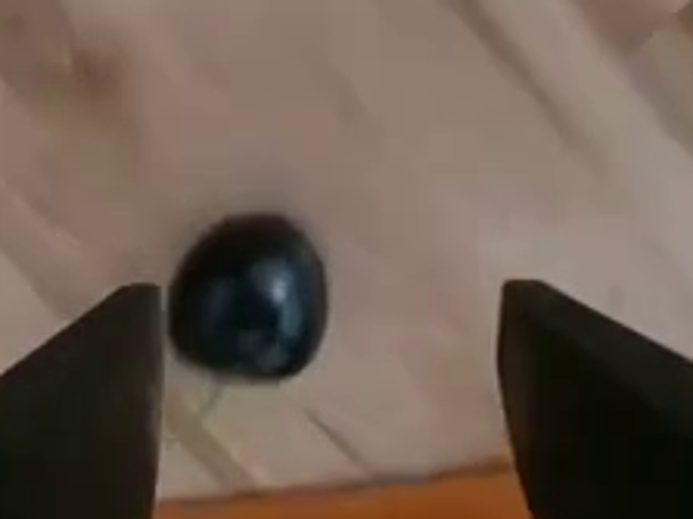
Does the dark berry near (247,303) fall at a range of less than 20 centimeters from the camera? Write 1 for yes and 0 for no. 1
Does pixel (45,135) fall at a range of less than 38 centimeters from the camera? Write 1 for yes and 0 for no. 1
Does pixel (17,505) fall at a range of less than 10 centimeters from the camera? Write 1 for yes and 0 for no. 1
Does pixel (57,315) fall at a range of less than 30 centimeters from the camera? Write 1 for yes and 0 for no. 1
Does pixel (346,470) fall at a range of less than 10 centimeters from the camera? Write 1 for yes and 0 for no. 0
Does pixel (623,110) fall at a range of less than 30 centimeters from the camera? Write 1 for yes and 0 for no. 1
